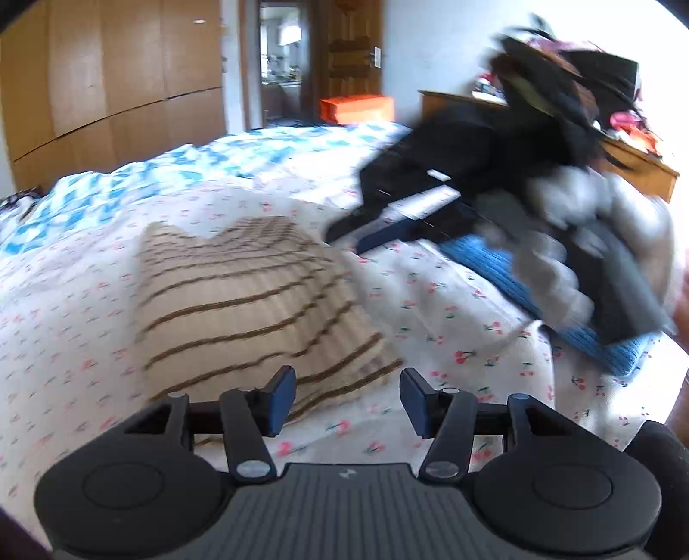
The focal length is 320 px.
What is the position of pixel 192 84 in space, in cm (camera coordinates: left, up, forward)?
(104.3, 144.5, 162.3)

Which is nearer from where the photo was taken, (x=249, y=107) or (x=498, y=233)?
(x=498, y=233)

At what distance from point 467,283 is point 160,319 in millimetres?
272

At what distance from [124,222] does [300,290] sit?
0.39 m

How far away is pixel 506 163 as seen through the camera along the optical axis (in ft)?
0.48

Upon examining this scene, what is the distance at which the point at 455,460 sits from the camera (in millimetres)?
62

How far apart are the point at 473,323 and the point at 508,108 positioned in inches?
7.16

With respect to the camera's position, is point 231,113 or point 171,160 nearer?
point 171,160

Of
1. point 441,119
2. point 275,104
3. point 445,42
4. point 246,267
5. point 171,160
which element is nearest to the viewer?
point 441,119

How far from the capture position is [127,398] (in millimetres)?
199

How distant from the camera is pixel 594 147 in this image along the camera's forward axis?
0.11 m

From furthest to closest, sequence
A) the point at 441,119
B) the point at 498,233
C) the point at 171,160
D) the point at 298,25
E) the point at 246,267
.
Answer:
the point at 298,25 → the point at 171,160 → the point at 246,267 → the point at 498,233 → the point at 441,119

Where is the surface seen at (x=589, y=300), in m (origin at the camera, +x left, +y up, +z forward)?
(-0.117, 0.000, 0.123)

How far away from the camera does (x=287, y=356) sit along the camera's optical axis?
0.656ft

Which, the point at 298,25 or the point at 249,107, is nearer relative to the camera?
the point at 249,107

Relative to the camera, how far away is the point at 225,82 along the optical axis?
1.79 metres

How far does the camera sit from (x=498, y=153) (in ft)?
0.47

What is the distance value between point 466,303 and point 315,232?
0.21m

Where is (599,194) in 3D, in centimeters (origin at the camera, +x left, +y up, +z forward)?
(-13.0, 5.4, 12.1)

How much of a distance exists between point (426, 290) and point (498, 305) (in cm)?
7.2

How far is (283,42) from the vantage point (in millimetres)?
3526

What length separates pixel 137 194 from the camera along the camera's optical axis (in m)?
0.57

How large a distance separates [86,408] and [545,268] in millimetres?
336
